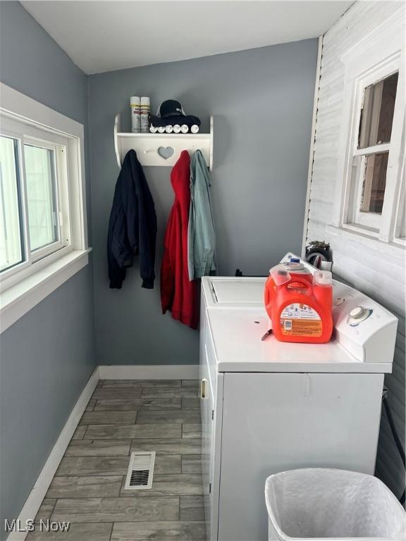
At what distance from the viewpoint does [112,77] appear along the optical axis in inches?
103

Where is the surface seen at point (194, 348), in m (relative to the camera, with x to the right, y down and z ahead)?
(-0.06, 0.57, 3.02)

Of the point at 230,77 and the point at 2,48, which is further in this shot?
the point at 230,77

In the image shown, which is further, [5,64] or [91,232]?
[91,232]

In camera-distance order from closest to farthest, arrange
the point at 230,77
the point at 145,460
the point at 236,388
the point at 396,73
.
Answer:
the point at 236,388
the point at 396,73
the point at 145,460
the point at 230,77

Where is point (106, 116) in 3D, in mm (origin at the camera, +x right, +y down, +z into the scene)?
(-624, -992, 2666)

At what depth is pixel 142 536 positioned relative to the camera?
1.74 m

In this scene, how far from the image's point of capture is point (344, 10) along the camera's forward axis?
6.82 ft

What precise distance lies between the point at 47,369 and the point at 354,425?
4.52 feet

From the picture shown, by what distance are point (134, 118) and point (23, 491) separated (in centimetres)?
208

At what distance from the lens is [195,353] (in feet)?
9.96

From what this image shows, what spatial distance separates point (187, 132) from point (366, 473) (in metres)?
2.03

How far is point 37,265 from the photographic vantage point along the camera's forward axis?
1964 millimetres

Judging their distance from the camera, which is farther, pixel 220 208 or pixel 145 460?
pixel 220 208

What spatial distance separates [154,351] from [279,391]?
1.77m

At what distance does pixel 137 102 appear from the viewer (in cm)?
256

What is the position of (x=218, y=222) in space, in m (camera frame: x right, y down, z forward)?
(0.11, -0.32, 2.81)

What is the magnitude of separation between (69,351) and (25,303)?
747 millimetres

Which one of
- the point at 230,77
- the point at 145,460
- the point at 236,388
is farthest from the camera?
the point at 230,77

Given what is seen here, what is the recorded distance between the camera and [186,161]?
262 centimetres

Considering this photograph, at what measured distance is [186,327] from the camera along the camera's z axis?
298 cm

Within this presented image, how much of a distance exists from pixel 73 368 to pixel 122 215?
97cm

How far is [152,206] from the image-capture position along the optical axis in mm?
2699
